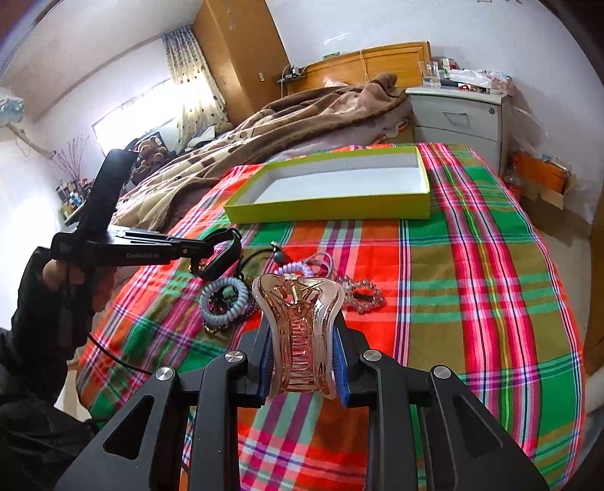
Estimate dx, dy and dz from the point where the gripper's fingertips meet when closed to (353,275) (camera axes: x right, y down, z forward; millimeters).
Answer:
(47, -16, 78)

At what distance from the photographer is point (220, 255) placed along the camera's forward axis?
0.229 metres

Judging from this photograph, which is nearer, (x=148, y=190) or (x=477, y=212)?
(x=477, y=212)

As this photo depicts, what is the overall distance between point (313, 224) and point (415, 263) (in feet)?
0.441

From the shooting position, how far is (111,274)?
0.557 feet

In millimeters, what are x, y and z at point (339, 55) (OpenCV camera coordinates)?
(278, -1393, 1178)

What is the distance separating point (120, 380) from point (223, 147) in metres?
1.161

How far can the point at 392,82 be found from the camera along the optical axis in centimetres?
81.9

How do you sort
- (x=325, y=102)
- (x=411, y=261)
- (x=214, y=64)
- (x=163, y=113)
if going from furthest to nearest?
(x=163, y=113) → (x=214, y=64) → (x=325, y=102) → (x=411, y=261)

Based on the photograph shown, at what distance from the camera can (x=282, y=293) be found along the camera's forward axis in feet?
0.386

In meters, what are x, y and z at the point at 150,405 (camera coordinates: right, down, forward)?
(-0.046, 0.046, 0.048)

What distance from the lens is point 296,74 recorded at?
156.4 cm

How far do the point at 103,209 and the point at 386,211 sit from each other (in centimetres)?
27.8

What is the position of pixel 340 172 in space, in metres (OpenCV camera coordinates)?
(0.067, -0.137, 0.371)

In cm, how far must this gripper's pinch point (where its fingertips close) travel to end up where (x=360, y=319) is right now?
6.4

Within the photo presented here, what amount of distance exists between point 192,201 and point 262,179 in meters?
0.321

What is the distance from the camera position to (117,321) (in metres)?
0.253

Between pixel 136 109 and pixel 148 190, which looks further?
pixel 136 109

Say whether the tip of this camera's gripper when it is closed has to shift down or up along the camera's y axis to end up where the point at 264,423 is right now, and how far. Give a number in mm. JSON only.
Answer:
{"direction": "down", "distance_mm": 79}

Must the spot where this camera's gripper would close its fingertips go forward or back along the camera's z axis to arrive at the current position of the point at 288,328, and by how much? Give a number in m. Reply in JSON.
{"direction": "back", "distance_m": 0.026}

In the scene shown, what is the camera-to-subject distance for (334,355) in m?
0.083

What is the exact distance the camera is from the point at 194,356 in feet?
0.609

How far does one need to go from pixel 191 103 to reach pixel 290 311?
2.837m

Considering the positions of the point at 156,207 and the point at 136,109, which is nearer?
the point at 156,207

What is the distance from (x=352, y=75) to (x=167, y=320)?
1.712 metres

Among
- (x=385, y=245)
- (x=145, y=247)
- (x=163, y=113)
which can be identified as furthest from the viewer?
(x=163, y=113)

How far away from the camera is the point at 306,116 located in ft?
3.470
